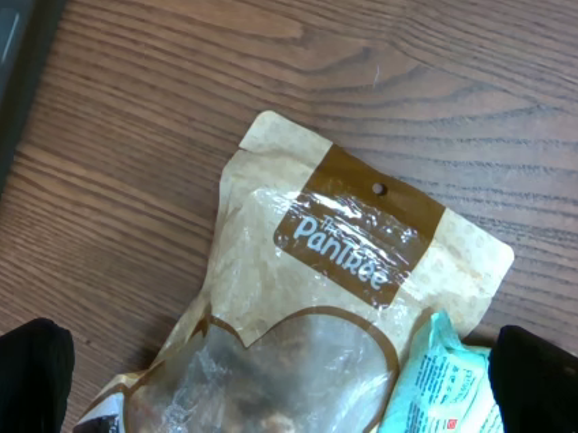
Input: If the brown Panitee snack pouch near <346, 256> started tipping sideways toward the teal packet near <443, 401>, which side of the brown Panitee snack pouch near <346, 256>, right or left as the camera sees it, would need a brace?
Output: right
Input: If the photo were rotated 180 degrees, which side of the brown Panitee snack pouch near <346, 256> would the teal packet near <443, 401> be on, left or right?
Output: left
